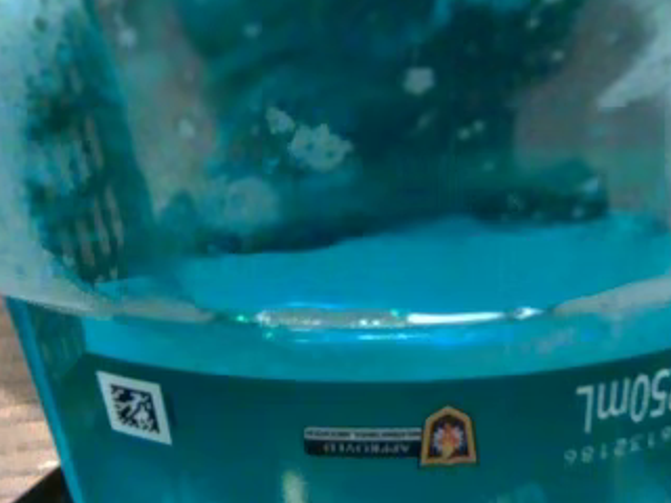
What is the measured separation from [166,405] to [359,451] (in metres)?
0.016

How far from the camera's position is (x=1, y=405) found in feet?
0.323

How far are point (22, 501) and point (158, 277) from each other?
0.110 feet

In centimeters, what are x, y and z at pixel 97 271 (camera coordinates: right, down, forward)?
(-1.9, 0.2, 5.6)

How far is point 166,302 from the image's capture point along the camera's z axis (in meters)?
0.054

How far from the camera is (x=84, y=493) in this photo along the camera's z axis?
2.60 inches

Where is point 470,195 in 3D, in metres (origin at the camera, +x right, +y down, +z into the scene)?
(0.010, -0.004, 0.051)

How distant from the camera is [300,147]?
0.166 ft

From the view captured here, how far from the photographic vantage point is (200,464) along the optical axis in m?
0.058

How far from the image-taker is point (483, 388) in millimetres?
53

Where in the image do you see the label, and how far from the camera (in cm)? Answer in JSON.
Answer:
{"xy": [418, 426], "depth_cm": 5.4}

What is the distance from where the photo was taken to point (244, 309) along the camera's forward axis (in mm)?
53

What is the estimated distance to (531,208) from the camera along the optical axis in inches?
1.99
